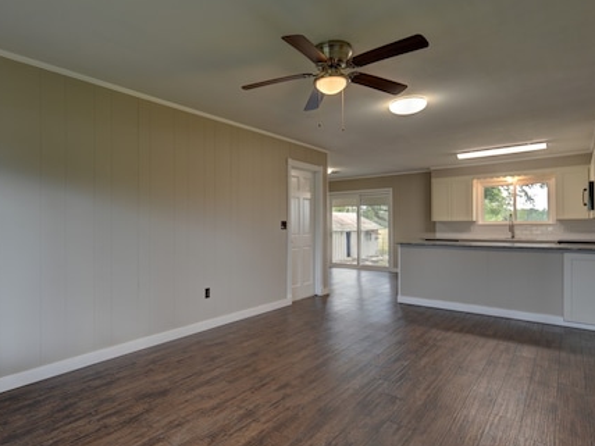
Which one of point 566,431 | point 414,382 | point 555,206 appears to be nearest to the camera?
point 566,431

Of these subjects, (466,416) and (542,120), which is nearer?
(466,416)

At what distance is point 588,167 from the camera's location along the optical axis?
6.93 m

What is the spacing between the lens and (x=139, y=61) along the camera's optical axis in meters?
2.72

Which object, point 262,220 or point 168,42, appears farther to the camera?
point 262,220

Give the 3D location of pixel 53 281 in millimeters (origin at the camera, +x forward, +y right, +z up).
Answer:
(2683, -2006, -479)

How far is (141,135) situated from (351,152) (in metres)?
3.98

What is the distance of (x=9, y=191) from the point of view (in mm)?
2436

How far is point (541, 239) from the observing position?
7.41 metres

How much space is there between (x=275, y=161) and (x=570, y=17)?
11.3 feet

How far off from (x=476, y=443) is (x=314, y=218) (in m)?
4.27

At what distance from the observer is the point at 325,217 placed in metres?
6.42

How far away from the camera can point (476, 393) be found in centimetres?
284

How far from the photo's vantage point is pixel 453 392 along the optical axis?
284cm

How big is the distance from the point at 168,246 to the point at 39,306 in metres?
1.33

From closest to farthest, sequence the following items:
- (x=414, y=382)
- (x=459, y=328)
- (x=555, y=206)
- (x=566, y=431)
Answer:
(x=566, y=431) < (x=414, y=382) < (x=459, y=328) < (x=555, y=206)

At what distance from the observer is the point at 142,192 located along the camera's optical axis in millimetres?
3396

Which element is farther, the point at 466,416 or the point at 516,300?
the point at 516,300

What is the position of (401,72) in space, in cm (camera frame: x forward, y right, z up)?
(316, 82, 124)

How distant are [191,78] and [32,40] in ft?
3.92

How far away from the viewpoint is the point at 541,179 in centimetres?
744

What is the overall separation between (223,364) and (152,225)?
152 centimetres

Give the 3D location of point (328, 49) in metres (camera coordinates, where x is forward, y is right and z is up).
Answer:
(2.56, 0.19, 1.20)
